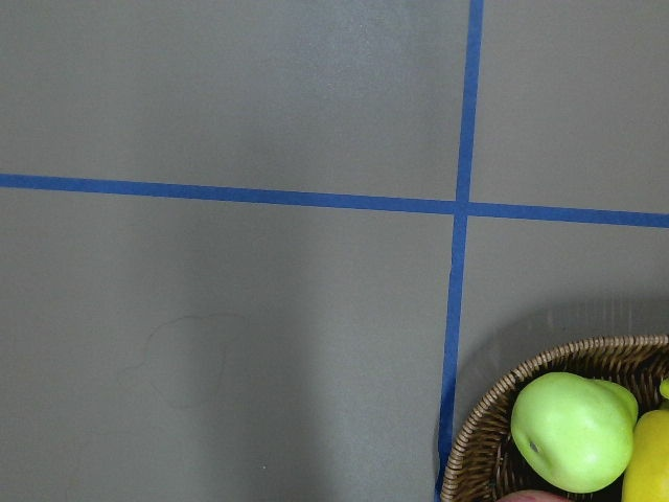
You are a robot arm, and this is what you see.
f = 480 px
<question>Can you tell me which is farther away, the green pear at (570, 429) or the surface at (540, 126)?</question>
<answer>The surface at (540, 126).</answer>
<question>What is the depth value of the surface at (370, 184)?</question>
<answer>35.8 cm.</answer>
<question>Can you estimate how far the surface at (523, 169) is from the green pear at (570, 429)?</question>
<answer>17.9 cm.</answer>
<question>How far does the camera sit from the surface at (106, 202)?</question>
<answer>36.1 cm.</answer>
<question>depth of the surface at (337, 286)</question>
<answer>36.0 cm.</answer>
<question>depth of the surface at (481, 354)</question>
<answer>35.9 cm.</answer>
